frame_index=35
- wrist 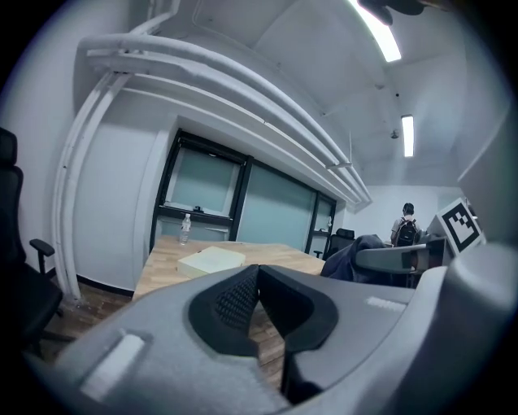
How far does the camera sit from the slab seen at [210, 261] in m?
0.57 metres.
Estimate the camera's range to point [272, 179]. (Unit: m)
1.88 metres.
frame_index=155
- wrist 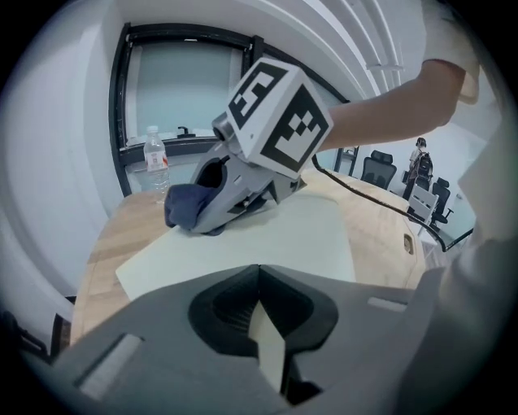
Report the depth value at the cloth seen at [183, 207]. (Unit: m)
0.12 metres.
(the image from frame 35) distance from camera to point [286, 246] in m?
1.46 metres.
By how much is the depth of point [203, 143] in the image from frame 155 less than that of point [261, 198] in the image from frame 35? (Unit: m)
1.08 metres.
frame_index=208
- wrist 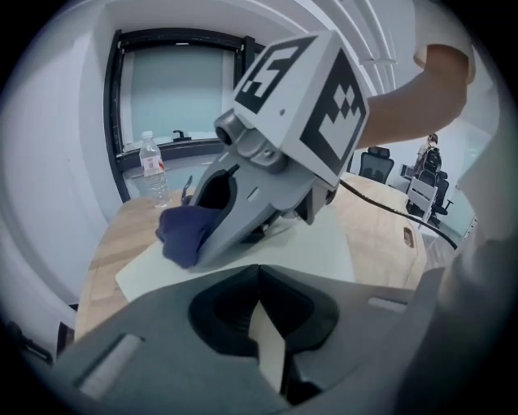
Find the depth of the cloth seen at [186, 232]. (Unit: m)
0.11 metres.
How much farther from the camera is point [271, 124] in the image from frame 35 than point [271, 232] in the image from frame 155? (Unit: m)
0.95 metres.
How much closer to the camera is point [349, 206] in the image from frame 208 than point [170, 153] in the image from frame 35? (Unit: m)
0.70 metres.
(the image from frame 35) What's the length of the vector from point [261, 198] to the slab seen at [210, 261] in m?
1.32 metres.
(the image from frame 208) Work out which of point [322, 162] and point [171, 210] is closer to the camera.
Point [322, 162].
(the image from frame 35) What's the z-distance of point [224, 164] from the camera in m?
1.48 metres.
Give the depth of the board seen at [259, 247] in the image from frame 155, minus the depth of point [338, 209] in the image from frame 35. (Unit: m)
-2.75 metres.
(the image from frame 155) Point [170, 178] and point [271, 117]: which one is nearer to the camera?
Point [271, 117].
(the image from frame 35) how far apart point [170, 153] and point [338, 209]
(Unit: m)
3.58 metres.
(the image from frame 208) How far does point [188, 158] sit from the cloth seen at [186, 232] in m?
0.84 metres.
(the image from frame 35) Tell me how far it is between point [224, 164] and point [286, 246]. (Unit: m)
1.30 metres.
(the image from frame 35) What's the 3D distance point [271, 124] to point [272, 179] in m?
0.88 metres.
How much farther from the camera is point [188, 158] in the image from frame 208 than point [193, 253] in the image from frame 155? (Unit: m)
0.60 metres.
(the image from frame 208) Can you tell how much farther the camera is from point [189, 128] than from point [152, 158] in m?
0.42 metres.
